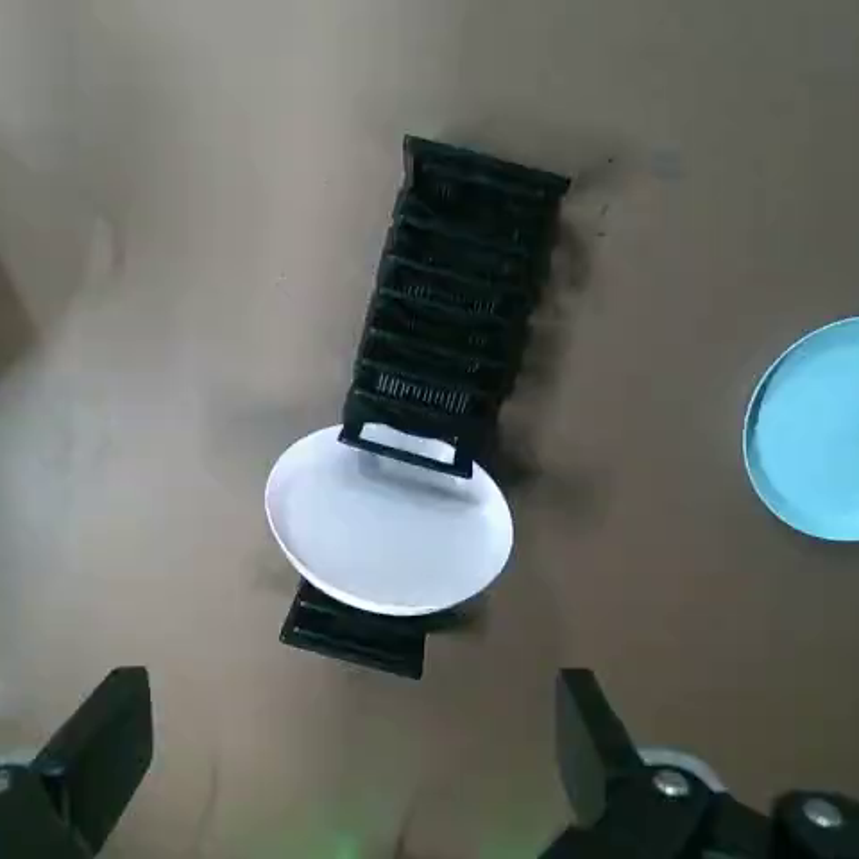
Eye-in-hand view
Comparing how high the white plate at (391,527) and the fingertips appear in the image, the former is higher.
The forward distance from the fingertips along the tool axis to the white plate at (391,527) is 37.0cm.
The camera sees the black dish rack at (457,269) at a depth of 52.9cm.
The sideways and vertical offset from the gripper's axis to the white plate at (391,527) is 0.3cm right and 6.1cm down.
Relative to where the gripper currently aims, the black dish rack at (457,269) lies 5.4cm right and 13.5cm up.
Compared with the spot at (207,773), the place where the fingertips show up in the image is higher.
